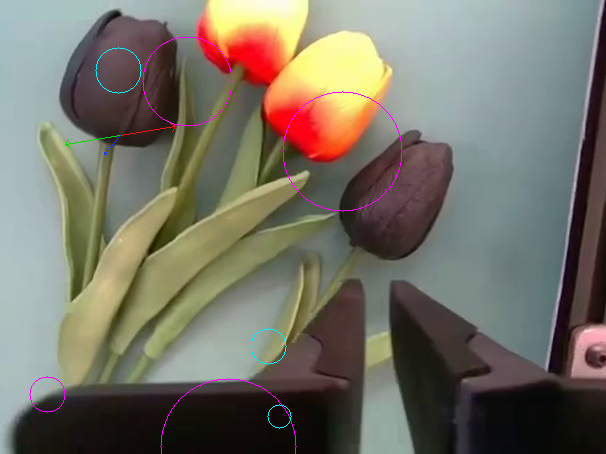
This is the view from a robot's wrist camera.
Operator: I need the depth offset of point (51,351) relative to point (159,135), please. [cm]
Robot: ~2.9 cm
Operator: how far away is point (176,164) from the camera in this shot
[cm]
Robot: ~16.0 cm
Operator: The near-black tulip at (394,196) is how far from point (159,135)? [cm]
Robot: ~8.7 cm
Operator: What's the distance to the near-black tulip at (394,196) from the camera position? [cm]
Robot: ~14.2 cm
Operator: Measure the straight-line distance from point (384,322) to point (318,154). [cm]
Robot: ~7.1 cm
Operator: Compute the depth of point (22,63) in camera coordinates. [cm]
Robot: ~16.8 cm
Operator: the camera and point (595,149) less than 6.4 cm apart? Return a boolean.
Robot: false
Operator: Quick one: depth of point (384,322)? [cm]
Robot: ~16.0 cm
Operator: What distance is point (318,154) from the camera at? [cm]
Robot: ~14.2 cm
